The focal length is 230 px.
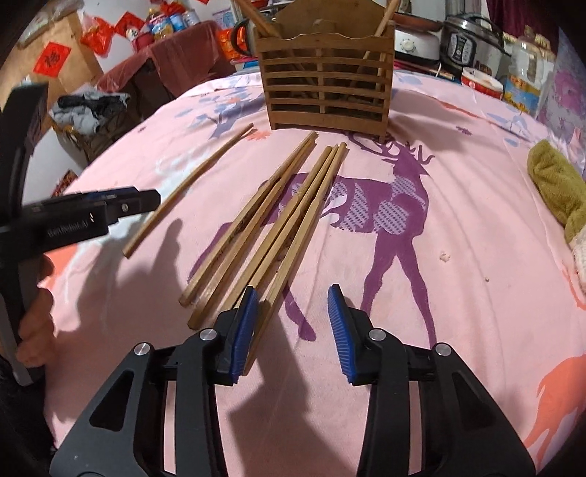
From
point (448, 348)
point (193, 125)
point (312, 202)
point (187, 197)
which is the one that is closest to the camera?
point (448, 348)

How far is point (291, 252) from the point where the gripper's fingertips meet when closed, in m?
0.029

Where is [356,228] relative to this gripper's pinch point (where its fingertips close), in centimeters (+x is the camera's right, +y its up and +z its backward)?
(4.2, 4.1, -2.1)

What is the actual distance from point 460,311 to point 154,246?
0.228m

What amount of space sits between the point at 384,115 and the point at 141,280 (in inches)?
10.62

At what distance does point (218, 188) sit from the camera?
0.639ft

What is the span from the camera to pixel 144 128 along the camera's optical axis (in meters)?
0.373

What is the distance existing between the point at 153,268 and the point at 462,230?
0.777ft

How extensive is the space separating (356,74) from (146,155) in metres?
0.304

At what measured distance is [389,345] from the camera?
0.069 meters

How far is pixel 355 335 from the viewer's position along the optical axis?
79 millimetres

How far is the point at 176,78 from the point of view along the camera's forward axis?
121.8 centimetres

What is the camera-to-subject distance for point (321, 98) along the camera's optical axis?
0.208 meters

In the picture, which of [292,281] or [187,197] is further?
[187,197]

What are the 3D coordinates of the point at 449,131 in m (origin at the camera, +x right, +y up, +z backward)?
(0.205, 0.136, -0.220)

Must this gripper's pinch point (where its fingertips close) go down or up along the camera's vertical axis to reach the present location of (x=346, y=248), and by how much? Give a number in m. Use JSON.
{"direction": "up", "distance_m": 0.027}

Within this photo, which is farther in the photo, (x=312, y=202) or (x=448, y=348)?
(x=312, y=202)

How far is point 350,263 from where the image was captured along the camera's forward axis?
0.444 feet

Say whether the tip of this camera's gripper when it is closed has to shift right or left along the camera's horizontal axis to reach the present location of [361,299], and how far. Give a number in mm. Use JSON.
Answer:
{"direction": "right", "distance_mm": 37}

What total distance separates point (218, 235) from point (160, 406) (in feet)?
0.414

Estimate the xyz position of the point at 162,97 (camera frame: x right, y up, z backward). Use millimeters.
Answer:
(-1431, 1493, -1809)

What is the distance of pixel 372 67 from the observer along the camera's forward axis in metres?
0.162

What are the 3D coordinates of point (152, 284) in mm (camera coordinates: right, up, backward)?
(-104, -37, -141)

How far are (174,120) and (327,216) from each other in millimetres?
375

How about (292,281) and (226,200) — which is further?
(226,200)

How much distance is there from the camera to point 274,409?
0.089m

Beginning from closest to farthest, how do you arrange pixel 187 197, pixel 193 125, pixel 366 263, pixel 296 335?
1. pixel 296 335
2. pixel 366 263
3. pixel 187 197
4. pixel 193 125
